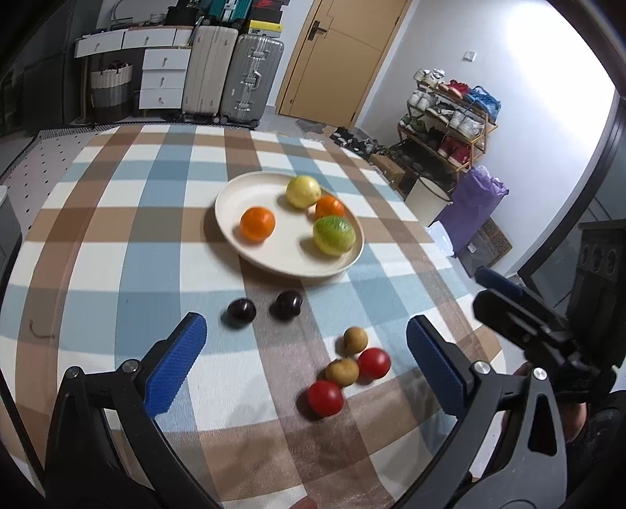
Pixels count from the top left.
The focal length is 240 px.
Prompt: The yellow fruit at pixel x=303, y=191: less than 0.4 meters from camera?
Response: Yes

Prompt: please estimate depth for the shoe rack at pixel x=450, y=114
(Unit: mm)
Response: Approximately 1197 millimeters

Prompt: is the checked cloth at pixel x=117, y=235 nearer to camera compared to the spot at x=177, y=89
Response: Yes

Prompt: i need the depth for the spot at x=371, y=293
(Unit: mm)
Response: Approximately 289 millimeters

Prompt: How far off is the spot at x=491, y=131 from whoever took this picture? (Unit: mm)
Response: Approximately 1097 millimeters

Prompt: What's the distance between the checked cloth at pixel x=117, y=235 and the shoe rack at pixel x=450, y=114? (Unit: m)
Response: Approximately 1.740 meters

